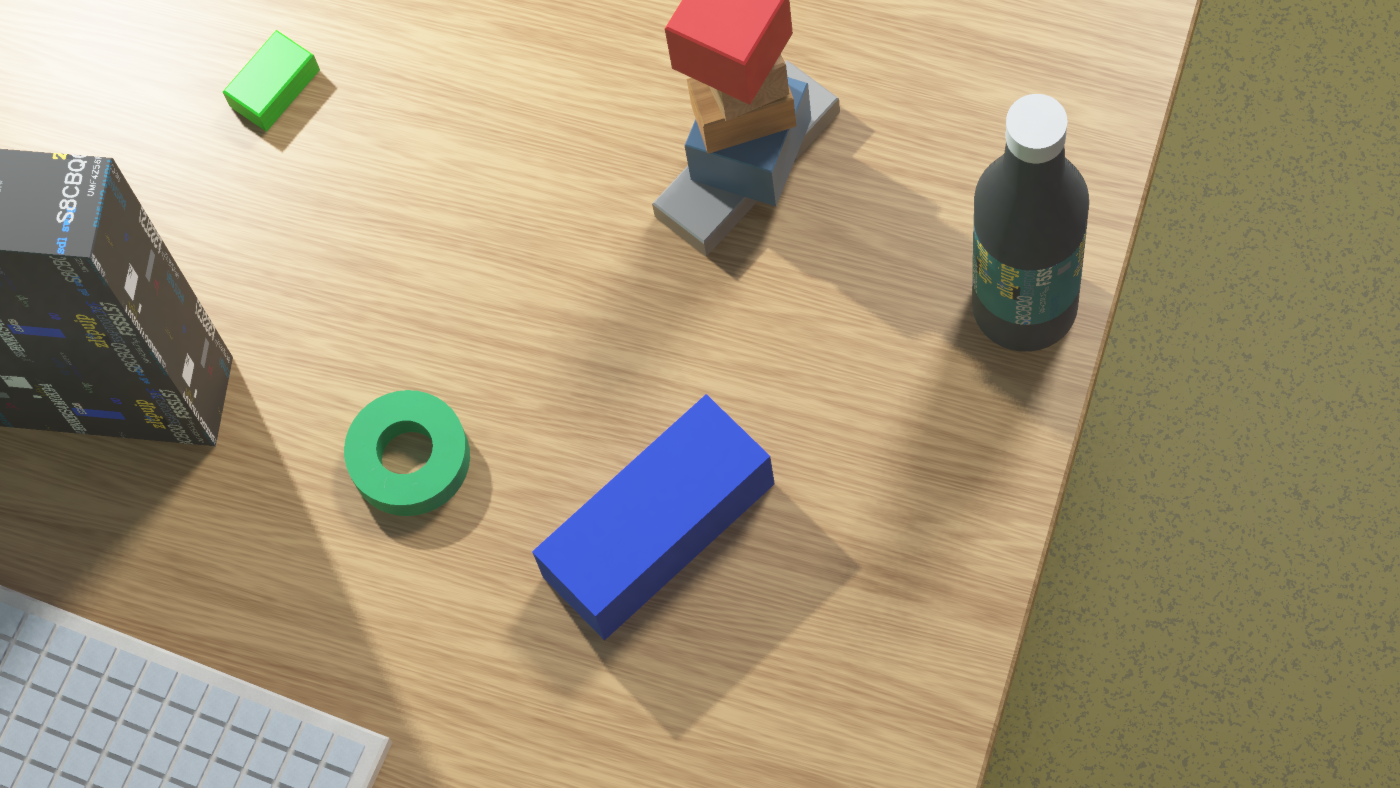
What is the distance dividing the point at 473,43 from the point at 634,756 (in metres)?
0.448

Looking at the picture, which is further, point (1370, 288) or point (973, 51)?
point (1370, 288)

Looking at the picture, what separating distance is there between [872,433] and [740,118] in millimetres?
191

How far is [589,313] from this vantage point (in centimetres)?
169.6

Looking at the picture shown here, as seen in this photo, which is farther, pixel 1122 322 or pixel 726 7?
pixel 1122 322

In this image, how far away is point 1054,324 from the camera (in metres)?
1.640

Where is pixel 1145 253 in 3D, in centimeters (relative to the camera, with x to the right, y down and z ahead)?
(38.2, -12.0, 254.0)

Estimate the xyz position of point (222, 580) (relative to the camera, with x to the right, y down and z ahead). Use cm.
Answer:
(-26.7, 10.4, 165.5)

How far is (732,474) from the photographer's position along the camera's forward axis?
1.605m

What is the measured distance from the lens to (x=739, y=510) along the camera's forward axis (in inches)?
64.46

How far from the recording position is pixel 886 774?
1587 mm

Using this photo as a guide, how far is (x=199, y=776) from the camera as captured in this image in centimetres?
159.8

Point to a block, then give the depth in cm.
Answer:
(655, 516), 160.0 cm

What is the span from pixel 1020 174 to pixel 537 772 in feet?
1.366

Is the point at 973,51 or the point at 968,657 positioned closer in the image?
the point at 968,657

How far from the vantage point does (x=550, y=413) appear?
5.499ft

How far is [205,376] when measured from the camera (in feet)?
5.415

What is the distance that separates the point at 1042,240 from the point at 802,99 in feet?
0.648
